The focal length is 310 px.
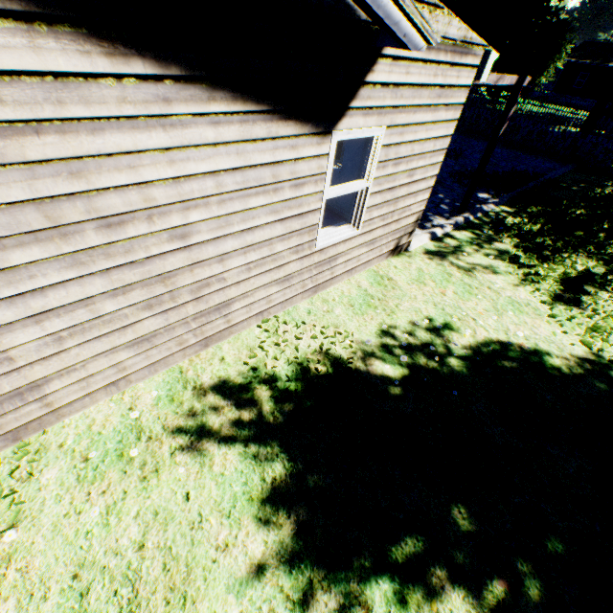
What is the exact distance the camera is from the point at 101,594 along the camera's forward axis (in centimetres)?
237

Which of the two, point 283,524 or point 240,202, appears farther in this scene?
point 240,202

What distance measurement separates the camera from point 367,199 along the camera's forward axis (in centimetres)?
479

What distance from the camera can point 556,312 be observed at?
5.77m

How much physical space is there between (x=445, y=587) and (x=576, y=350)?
173 inches

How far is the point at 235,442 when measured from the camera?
11.0 ft

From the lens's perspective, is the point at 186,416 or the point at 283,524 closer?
the point at 283,524

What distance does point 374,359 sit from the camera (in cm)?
443

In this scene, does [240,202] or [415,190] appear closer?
[240,202]

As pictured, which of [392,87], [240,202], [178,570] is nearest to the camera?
[178,570]

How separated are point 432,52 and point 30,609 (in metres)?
6.84

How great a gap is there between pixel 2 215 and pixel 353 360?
383cm

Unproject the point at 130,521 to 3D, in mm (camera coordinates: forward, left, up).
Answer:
(2723, 1561, -1910)

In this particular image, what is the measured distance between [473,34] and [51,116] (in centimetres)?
519

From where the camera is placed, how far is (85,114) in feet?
6.75

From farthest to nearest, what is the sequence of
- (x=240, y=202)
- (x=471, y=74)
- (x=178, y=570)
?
(x=471, y=74) → (x=240, y=202) → (x=178, y=570)

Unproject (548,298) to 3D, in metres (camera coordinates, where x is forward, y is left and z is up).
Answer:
(5.98, -4.72, 0.16)

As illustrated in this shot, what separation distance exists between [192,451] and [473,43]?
642cm

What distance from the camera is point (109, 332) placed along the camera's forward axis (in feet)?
10.1

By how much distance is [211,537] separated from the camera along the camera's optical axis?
270 cm

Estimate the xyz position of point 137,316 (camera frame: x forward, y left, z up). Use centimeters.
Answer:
(320, 177, -11)

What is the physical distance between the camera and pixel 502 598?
103 inches

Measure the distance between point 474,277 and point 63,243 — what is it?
22.0 feet
